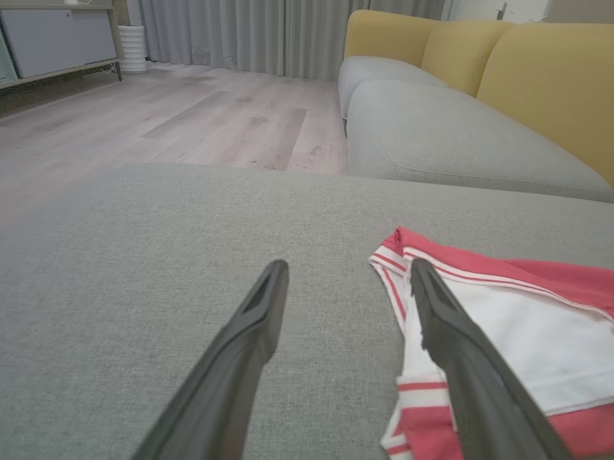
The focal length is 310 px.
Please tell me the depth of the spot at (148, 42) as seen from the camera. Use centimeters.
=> 345.0 cm
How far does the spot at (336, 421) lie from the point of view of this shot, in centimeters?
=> 16.9 cm
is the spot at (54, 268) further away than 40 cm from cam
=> no
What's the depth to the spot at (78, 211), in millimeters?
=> 353 mm
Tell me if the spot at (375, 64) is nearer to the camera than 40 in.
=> no
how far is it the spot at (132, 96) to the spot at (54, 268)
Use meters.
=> 2.382 m
